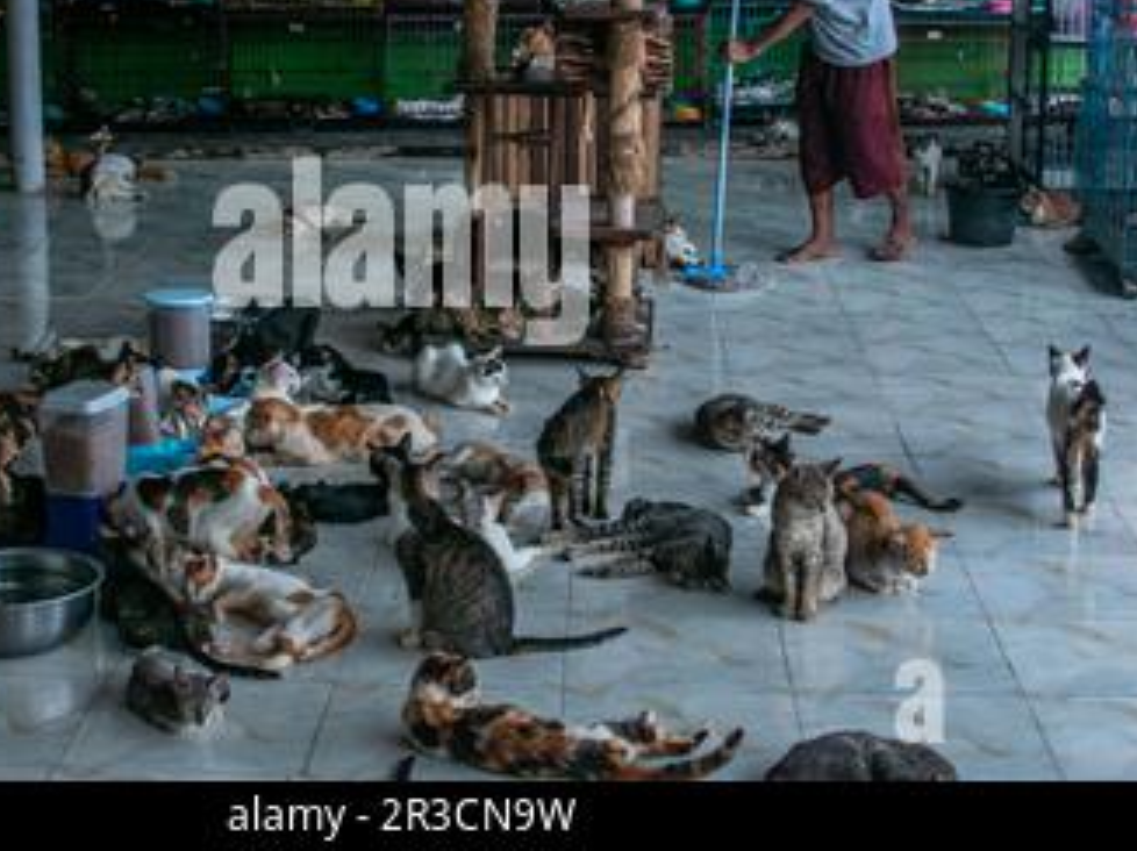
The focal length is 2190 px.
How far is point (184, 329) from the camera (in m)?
7.359
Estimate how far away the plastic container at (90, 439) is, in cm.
554.7
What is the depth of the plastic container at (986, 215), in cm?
984.8
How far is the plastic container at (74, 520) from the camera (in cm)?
559.0
